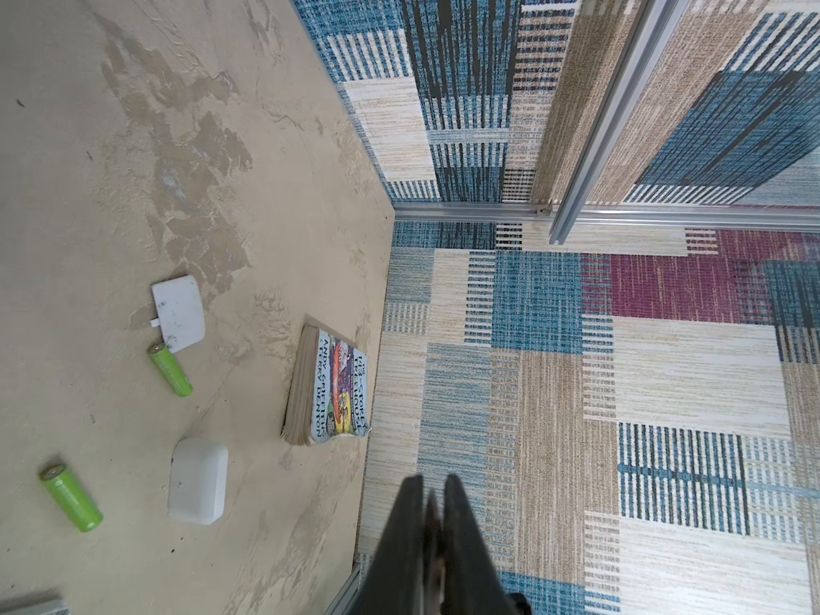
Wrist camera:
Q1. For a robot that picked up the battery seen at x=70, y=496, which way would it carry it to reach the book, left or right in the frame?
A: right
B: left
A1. A: right

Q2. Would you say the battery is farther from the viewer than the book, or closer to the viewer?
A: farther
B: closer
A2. B: closer

